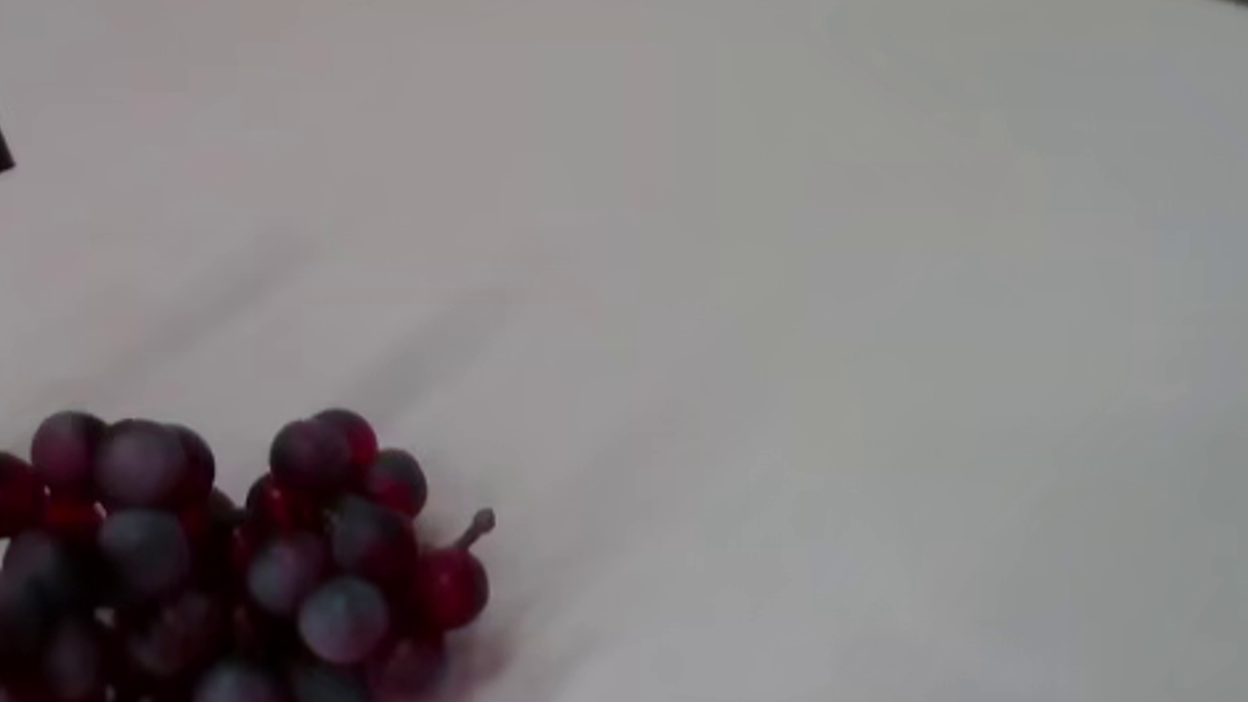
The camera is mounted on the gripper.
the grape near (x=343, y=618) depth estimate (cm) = 35.1
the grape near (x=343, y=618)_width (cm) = 1.8
